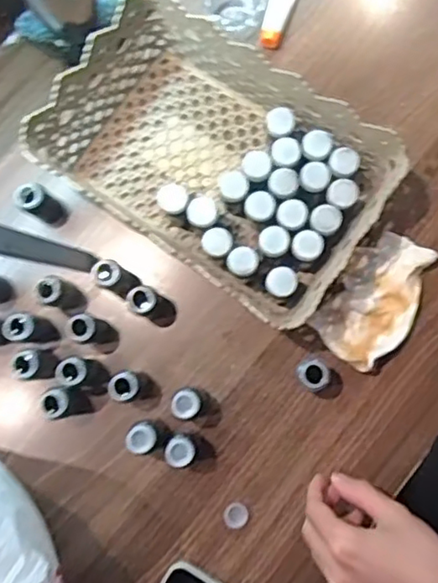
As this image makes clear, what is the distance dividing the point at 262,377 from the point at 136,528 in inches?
6.88

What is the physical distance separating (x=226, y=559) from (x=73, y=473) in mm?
160

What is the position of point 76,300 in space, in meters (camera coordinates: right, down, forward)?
(-0.139, 0.008, 0.610)

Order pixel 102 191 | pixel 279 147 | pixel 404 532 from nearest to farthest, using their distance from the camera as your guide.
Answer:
pixel 404 532
pixel 279 147
pixel 102 191

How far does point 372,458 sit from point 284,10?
0.452 m

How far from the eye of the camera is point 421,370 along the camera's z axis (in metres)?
0.567

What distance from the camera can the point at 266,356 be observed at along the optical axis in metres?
0.578

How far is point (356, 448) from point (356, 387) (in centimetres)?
5.5

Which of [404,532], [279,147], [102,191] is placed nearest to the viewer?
[404,532]

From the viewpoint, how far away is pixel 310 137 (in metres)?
0.541

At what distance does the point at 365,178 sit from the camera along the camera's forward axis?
0.583 meters

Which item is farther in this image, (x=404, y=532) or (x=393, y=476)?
(x=393, y=476)

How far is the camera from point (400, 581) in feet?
1.412

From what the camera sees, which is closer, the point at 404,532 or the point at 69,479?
the point at 404,532

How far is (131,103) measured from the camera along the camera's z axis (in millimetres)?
619

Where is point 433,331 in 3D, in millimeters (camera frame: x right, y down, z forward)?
(205, 38, 570)

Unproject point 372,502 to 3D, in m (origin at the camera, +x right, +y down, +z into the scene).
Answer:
(0.122, 0.166, 0.486)

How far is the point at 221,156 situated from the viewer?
601mm

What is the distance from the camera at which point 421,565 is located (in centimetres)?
43.3

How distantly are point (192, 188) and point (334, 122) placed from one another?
15.6 cm

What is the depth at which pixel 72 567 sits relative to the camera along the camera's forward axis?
565 millimetres

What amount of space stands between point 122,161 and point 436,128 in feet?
1.053
